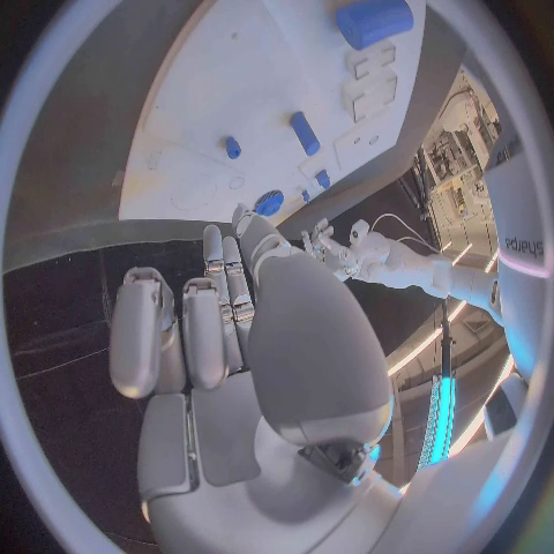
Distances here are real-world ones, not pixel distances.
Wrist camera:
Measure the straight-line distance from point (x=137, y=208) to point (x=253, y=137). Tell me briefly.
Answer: They're about 156 mm apart.
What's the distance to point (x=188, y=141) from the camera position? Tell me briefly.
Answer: 114 mm from the camera.
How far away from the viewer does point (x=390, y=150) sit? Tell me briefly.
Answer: Roughly 279 mm from the viewpoint.
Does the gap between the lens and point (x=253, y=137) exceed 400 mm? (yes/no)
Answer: No.
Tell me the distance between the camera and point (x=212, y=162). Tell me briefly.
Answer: Roughly 153 mm from the viewpoint.
